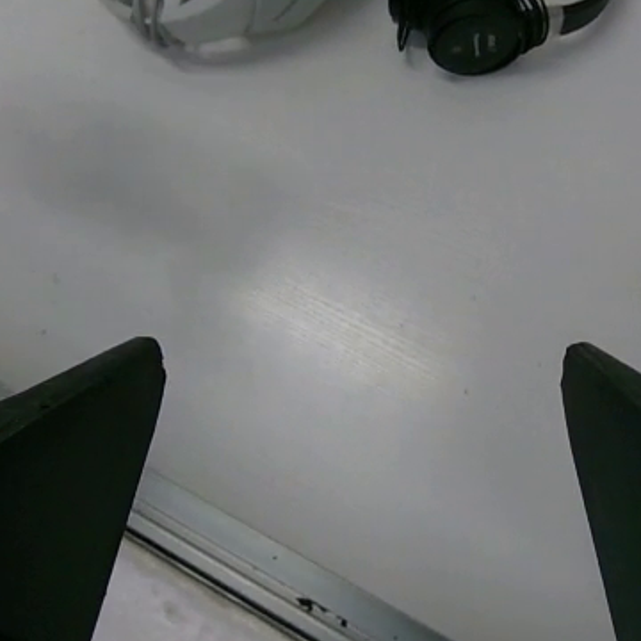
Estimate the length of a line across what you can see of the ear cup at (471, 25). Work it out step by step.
True size ≈ 6.5 cm
Edges: (426, 25), (524, 25)
Size in pixels = 524 - 426 = 98 px
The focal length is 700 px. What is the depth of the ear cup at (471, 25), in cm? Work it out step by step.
Depth = focal length * true size / size in pixels = 700 * 6.5 / 98 = 46.4 cm
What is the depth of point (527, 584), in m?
0.413
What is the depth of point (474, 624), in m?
0.412
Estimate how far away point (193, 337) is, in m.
0.486
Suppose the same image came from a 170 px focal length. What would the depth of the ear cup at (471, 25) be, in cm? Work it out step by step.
Depth = focal length * true size / size in pixels = 170 * 6.5 / 98 = 11.3 cm
